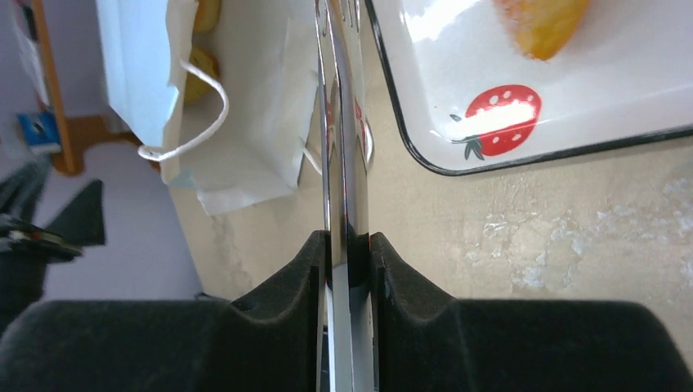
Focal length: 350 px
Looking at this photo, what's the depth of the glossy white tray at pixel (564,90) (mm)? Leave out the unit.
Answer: 206
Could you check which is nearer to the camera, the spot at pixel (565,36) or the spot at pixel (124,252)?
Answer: spot at pixel (565,36)
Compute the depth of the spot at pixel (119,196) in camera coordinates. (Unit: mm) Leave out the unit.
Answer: 705
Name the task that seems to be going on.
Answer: Possibly moving items between a bag and a tray
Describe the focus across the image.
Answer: The tabletop and the right side are fairly clear, while the far left background is blurry.
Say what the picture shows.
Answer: A gripper with metallic fingers reaches over a light tabletop, with a white, dark-rimmed tray decorated with a strawberry on the right and a white bag with a handle holding yellowish items on the left.
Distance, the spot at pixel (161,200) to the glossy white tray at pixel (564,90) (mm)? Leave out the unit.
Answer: 772
